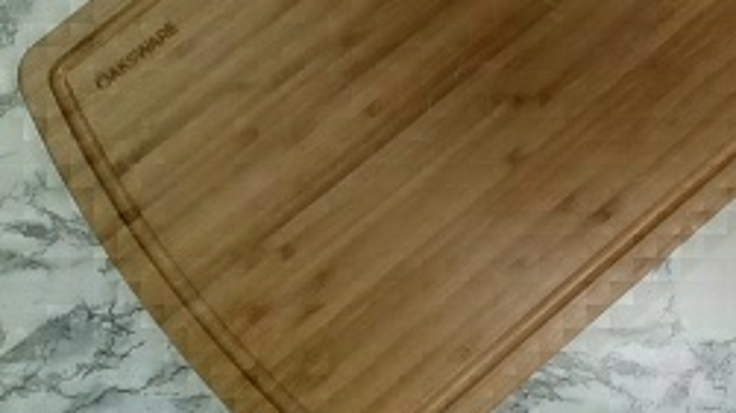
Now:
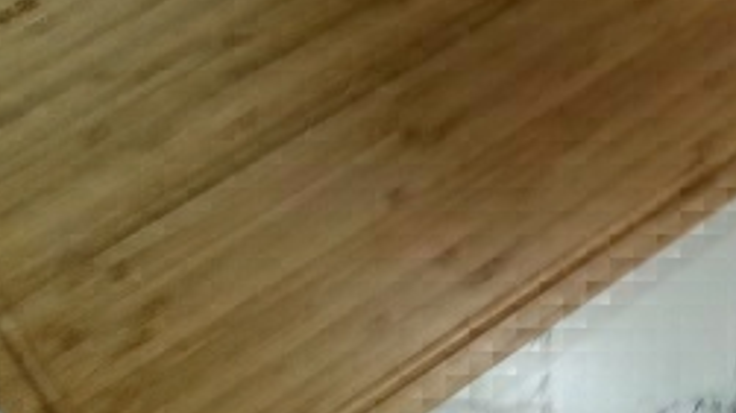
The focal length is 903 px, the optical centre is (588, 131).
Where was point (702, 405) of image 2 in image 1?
out of view
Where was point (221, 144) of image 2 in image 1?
[356, 131]
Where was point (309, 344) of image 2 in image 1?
[459, 295]
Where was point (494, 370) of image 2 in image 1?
[623, 298]
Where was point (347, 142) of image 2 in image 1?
[465, 113]
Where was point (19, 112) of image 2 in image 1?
[180, 126]
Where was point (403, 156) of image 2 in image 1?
[516, 120]
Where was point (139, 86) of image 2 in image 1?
[278, 89]
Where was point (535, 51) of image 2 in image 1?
[620, 8]
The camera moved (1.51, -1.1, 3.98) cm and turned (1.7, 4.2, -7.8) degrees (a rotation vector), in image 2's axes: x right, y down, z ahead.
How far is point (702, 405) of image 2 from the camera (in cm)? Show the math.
Match in image 1: out of view, so can't triangulate
Depth ≈ 42.0 cm
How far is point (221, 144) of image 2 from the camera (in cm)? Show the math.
Match in image 1: (356, 131)
Lens distortion: small
With the camera's turn undone = (356, 131) rotated by (-1.7, -4.2, 7.8) degrees = (285, 121)
Disparity in x = 285 - 221 = 64 px
Pixels from centre = 285 - 588 = -303 px
Depth = (focal length × move right - pixels from centre × move ahead) / disparity = (903 × 1.51 - (-303) × 3.98) / 64 = (1363.53 - (-1205.94)) / 64 = 2569.47 / 64 = 40.1 cm
